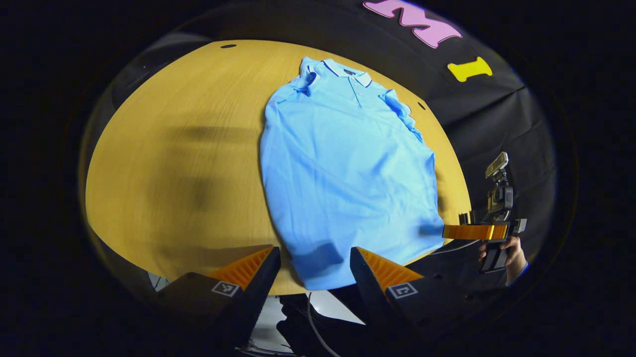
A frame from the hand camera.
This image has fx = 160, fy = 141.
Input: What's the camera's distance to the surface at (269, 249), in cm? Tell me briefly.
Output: It's roughly 13.0 cm from the lens.
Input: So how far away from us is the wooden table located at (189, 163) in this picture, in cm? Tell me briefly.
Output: 12.8 cm or so.
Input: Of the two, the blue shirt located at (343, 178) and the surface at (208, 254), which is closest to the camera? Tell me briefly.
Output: The surface at (208, 254), by the look of it.
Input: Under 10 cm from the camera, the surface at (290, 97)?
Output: no
